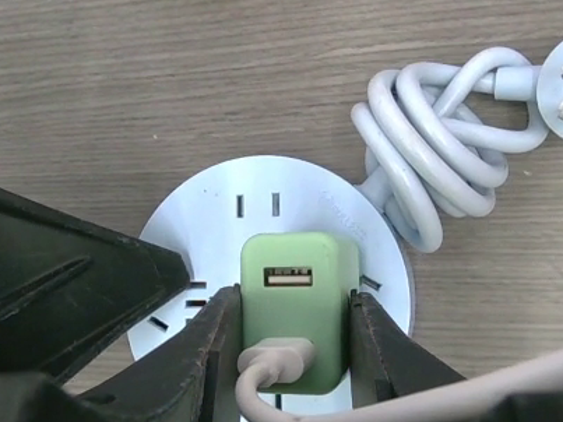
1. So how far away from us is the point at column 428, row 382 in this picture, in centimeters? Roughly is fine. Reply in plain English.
Roughly 8cm.
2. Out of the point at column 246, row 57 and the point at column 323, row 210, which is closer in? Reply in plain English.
The point at column 323, row 210.
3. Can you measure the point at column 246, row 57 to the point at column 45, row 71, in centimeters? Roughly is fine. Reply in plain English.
The distance is about 9cm.
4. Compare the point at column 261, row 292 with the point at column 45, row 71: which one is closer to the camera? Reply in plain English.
Pretty sure it's the point at column 261, row 292.
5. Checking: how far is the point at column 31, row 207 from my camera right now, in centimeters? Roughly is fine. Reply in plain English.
Close to 14cm.
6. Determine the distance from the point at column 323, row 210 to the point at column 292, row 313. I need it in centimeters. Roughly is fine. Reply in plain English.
Somewhere around 5cm.
